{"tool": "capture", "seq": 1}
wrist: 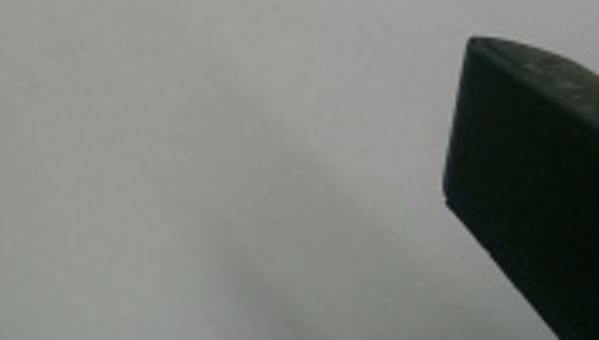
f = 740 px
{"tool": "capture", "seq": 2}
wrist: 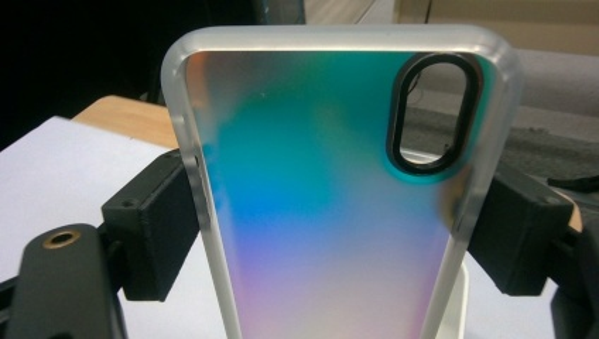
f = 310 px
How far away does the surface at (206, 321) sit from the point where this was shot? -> 28.7 cm
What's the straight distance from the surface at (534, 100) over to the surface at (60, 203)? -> 183.7 cm
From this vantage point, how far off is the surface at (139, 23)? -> 129.0 cm
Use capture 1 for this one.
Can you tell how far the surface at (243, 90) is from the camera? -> 20.4 cm
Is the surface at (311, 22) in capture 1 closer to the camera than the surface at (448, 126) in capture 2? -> yes
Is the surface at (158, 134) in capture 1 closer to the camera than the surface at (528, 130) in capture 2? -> yes
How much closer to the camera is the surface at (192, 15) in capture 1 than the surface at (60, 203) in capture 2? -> 19.5 cm
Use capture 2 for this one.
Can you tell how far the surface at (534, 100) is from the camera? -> 146.6 cm
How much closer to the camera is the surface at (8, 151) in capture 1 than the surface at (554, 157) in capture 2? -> 104.4 cm
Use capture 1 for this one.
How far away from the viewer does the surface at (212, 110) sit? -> 20.1 cm
